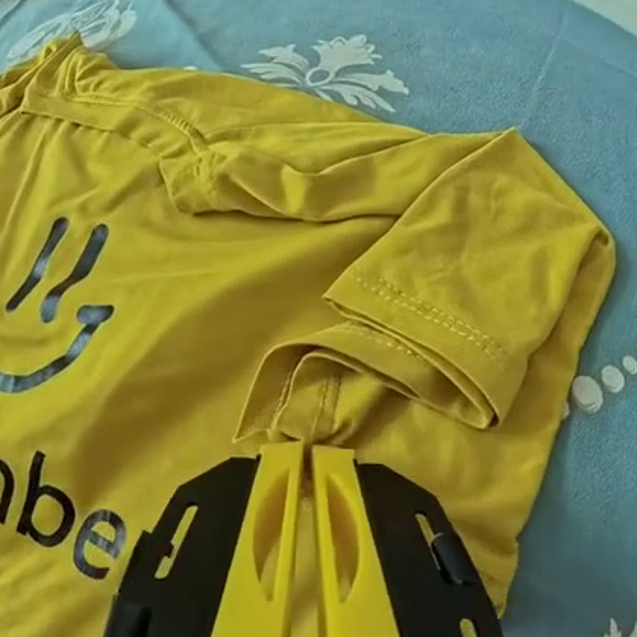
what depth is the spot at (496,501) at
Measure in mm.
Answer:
181 mm
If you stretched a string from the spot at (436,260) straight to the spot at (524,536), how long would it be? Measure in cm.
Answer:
15.6 cm
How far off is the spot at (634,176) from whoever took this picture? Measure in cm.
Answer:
28.5 cm
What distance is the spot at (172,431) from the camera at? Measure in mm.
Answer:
215 mm
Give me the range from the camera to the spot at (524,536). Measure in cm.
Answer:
18.0 cm
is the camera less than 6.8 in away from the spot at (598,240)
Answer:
no
